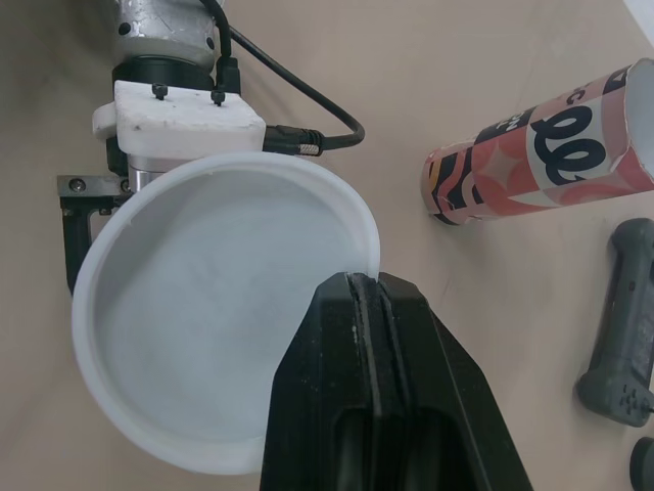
From where this photo was taken, how far away is the white lid @ x=220, y=307?
A) 0.105 meters
B) 0.176 meters
A

How far is the spot at x=602, y=372 located from the white lid @ x=220, y=307?
A) 0.446 meters
B) 0.802 meters
C) 0.248 meters
A

The spot at x=568, y=167 and the spot at x=261, y=135: distance?
A) 0.177 meters
B) 0.360 meters
A

